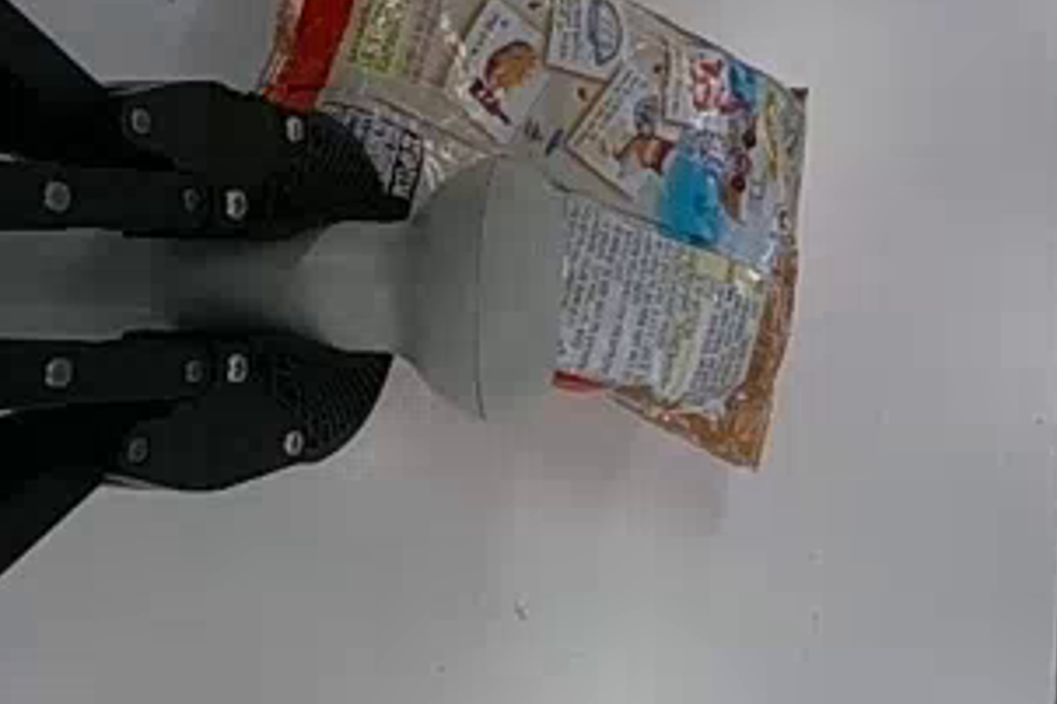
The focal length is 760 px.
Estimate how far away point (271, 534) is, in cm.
24.0
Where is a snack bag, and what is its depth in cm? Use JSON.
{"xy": [470, 50], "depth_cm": 24.9}
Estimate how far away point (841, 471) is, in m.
0.386
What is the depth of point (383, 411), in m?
0.264
